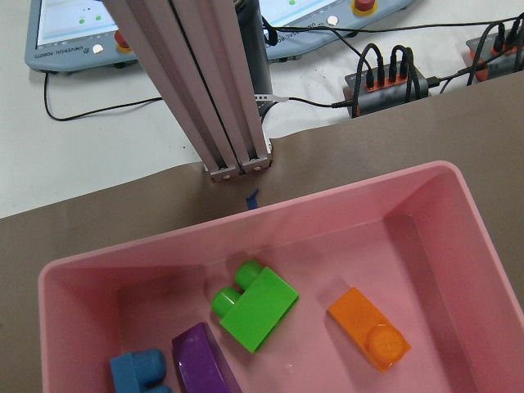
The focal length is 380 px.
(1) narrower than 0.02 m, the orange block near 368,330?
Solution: Nope.
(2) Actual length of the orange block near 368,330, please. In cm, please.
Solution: 7.0 cm.
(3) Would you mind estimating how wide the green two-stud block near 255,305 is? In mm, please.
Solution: 66 mm.
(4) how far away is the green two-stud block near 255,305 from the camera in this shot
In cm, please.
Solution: 33.6 cm.
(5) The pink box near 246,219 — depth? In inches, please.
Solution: 11.5 in.
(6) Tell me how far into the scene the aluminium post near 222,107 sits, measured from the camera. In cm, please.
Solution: 28.7 cm.
